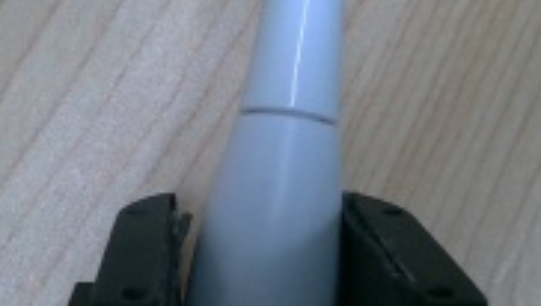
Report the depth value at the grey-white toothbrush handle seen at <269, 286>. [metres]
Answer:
0.086 m or so.
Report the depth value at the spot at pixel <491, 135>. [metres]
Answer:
0.121 m or so.
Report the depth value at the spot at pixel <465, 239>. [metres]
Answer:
0.119 m or so.
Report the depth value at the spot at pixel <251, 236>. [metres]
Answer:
0.087 m or so.
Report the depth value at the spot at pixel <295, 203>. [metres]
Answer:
0.089 m or so.
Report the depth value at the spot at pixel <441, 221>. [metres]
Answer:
0.119 m or so.
